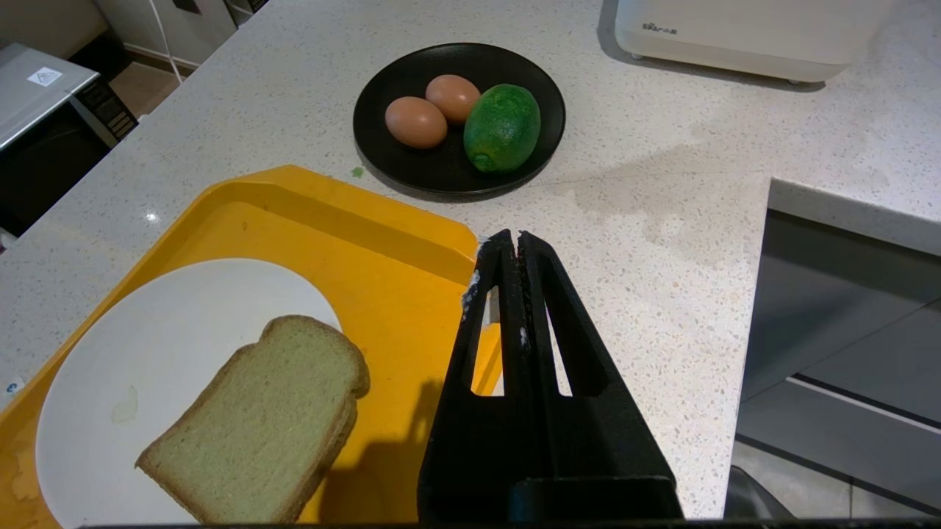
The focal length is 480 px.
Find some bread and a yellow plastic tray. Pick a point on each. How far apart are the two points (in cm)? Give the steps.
Bread: pixel (265, 411), depth ≈ 30.9 cm
Yellow plastic tray: pixel (367, 242), depth ≈ 39.6 cm
Difference in the image plane ≈ 12.6 cm
Depth difference = 39.6 − 30.9 = 8.7 cm
Total distance = √(difference in the image plane² + depth difference²) = √(12.6² + 8.7²) = 15.3 cm
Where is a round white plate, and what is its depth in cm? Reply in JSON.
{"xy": [168, 330], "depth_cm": 35.3}
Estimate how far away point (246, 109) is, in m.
0.488
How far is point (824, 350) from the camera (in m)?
0.660
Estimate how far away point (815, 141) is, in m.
0.459
